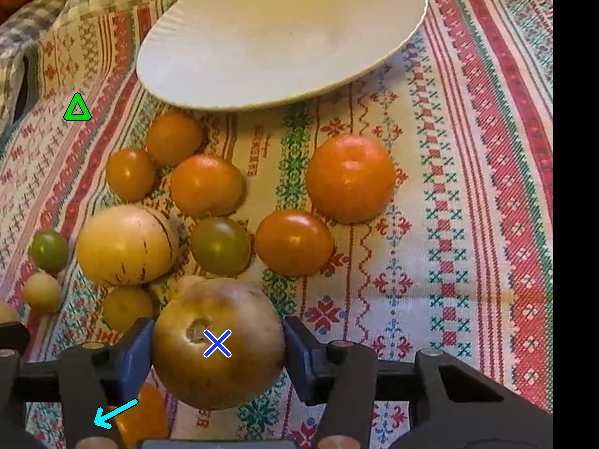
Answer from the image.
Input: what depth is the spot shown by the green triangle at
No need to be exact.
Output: 14 inches
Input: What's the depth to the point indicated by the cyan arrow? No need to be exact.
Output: 2 inches
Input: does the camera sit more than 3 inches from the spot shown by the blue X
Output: yes
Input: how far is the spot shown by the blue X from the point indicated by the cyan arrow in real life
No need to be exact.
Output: 2 inches
